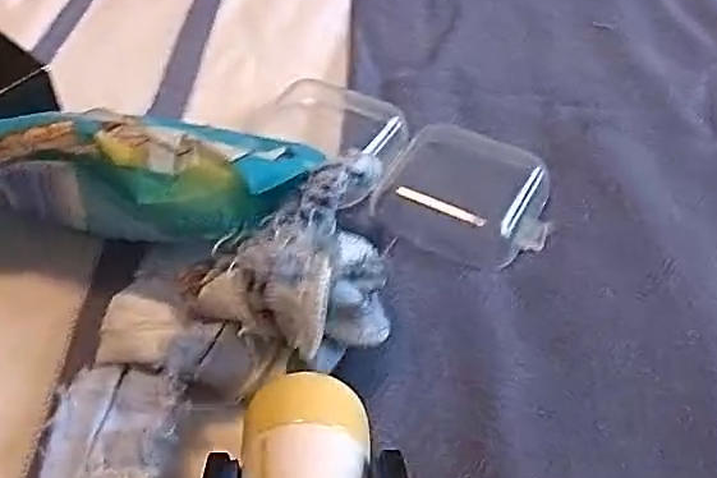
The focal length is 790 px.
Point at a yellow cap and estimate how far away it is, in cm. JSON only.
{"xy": [308, 401], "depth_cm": 12.0}
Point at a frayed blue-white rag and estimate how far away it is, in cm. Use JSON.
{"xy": [168, 371], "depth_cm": 13.3}
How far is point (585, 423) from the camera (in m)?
0.130
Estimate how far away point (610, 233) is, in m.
0.162
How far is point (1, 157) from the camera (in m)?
0.151
